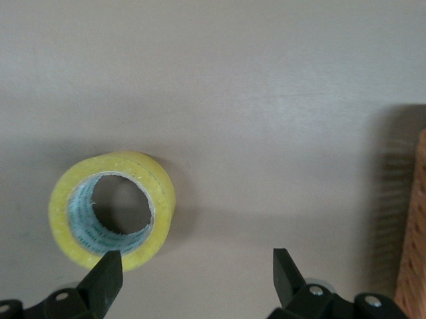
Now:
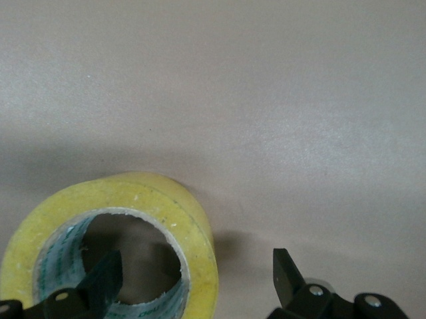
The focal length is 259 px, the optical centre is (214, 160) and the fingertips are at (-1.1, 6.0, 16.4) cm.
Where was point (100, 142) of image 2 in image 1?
[92, 134]
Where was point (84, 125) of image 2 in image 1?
[80, 125]
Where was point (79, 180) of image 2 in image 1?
[83, 159]
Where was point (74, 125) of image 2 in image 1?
[74, 126]
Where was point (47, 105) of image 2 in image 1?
[54, 115]
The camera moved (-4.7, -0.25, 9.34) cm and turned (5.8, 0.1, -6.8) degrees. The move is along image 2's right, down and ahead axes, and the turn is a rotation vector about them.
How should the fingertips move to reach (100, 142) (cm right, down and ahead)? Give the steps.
Match in image 1: (92, 134)
Lens distortion: small
Without the rotation = (92, 134) rotated by (-5.8, -0.1, 6.8) degrees = (95, 146)
Shift in x = 95 - 100 = -5 px, too small to triangulate
Depth ≈ 16.8 cm
Right of the camera = (x - centre x) · depth / focal length = (100 - 214) · 16.8 / 259 = -7.4 cm
Down from the camera = (y - centre y) · depth / focal length = (142 - 160) · 16.8 / 259 = -1.2 cm
From the fingertips = (right, down, depth) - fingertips = (-7.4, -1.2, 16.8) - (-1.1, 6.0, 16.4) = (-6.3, -7.2, 0.4) cm
Between the fingers? no
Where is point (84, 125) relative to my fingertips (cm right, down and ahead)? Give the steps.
Match in image 1: (80, 125)
Lens distortion: small, but the parallax is too slight for a reliable depth
Depth ≈ 16.7 cm
Right of the camera = (x - centre x) · depth / focal length = (84 - 214) · 16.7 / 259 = -8.4 cm
Down from the camera = (y - centre y) · depth / focal length = (125 - 160) · 16.7 / 259 = -2.3 cm
From the fingertips = (right, down, depth) - fingertips = (-8.4, -2.3, 16.7) - (-1.1, 6.0, 16.4) = (-7.3, -8.3, 0.3) cm
Between the fingers? no
